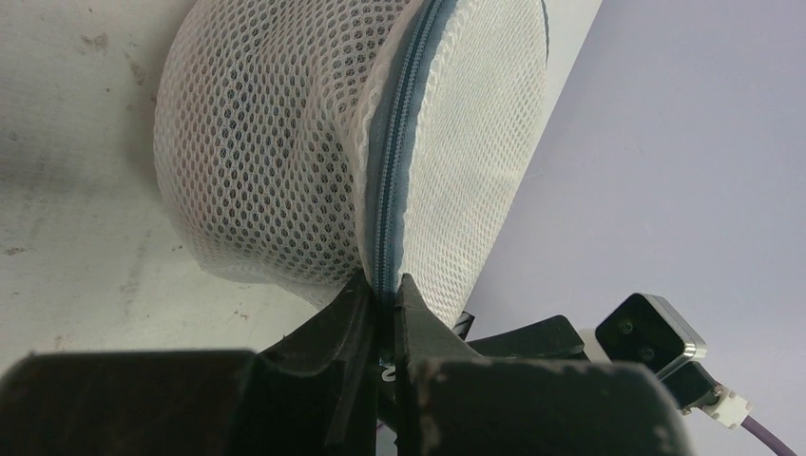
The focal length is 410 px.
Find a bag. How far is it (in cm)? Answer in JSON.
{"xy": [345, 130], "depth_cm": 11.2}
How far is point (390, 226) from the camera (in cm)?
11.0
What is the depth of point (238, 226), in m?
0.14
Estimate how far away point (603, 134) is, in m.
0.66
